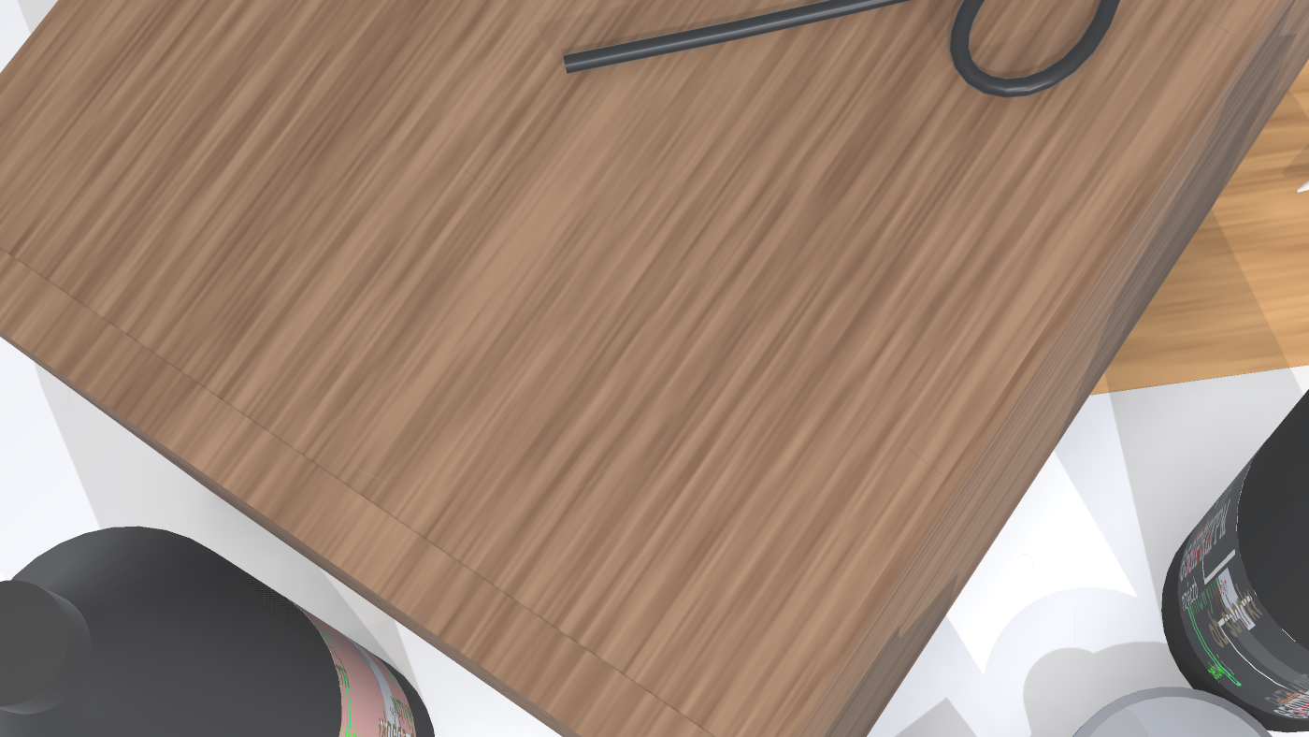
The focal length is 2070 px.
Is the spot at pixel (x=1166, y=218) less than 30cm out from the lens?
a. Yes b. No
b
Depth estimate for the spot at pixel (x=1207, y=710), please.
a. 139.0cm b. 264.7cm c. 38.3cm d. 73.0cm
d
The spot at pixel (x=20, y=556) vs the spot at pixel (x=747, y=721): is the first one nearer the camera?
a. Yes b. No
b
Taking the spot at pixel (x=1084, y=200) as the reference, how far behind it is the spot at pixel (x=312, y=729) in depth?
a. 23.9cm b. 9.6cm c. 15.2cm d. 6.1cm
b
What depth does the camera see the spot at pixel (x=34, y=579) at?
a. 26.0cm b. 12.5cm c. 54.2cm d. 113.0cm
c
